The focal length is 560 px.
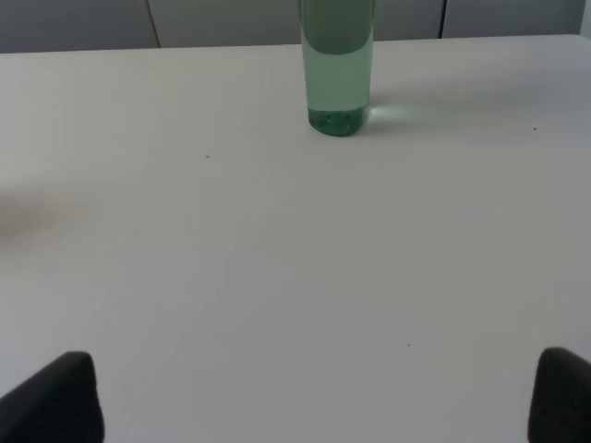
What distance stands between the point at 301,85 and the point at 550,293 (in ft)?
1.11

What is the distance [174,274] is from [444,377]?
0.22 meters

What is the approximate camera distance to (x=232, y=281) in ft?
1.48

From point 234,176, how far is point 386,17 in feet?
1.44

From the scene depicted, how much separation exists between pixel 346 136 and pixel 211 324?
0.24m

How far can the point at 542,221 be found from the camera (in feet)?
1.57

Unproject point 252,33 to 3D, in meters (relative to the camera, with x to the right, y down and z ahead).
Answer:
(-0.067, -0.283, 0.847)

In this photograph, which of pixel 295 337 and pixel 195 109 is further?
pixel 195 109

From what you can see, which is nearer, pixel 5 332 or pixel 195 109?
pixel 5 332

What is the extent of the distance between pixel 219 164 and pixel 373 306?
0.21 meters

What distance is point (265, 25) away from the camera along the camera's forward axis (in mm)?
837

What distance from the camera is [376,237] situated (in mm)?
475

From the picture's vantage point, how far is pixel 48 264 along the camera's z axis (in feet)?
1.55

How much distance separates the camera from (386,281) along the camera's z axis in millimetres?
446

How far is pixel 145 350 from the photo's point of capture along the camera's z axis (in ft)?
1.36

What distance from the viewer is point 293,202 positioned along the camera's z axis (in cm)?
50.6

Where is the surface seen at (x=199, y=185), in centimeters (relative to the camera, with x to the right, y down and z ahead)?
(-9.2, -3.5, 52.6)

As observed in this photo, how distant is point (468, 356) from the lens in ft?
1.32

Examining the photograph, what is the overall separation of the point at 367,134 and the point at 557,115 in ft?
0.63

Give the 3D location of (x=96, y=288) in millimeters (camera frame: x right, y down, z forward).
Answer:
(-161, 53, 454)
